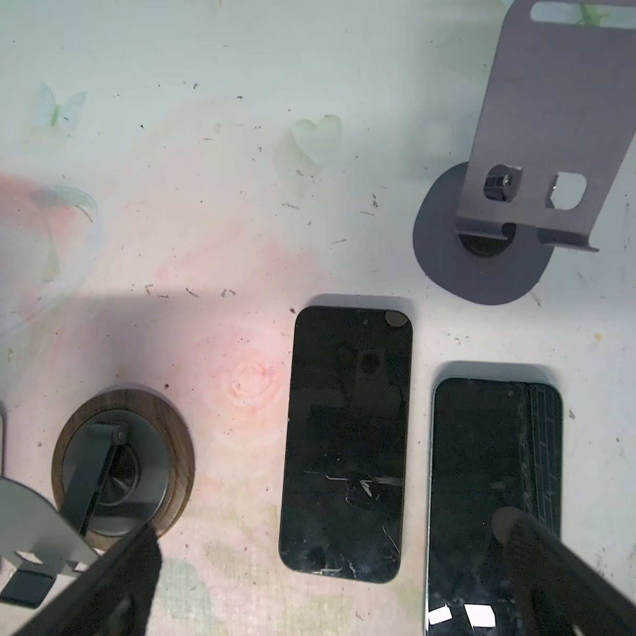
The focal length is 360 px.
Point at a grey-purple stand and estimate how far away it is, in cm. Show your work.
Pixel: (575, 76)
Opposite edges: (480, 114), (618, 167)
Apparent span = sqrt((618 - 480)^2 + (167 - 114)^2) = 148 px
Actual span ≈ 6.0 cm
Distance from the camera = focal length * actual span / apparent span = 360 * 6.0 / 148 = 14.6 cm
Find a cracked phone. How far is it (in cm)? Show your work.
Pixel: (342, 506)
Opposite edges: (287, 441), (405, 447)
Apparent span = sqrt((405 - 287)^2 + (447 - 441)^2) = 118 px
Actual span ≈ 7.1 cm
Distance from the camera = focal length * actual span / apparent span = 360 * 7.1 / 118 = 21.7 cm
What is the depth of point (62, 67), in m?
0.27
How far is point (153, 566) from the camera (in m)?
0.09
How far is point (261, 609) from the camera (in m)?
0.22
